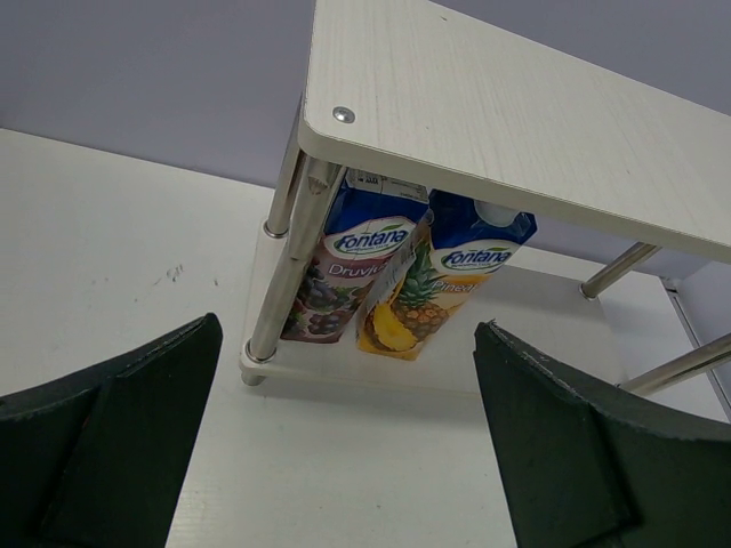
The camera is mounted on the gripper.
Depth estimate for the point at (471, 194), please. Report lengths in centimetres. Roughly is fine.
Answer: It's about 25 centimetres away.
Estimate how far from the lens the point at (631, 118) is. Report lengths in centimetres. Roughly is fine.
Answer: 35 centimetres.
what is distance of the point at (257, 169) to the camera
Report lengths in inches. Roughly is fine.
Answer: That's 25 inches.
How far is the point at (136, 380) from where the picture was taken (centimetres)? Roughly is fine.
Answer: Around 10 centimetres.
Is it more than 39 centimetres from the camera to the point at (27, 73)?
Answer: Yes.
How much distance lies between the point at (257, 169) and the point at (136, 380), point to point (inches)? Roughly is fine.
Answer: The distance is about 23 inches.
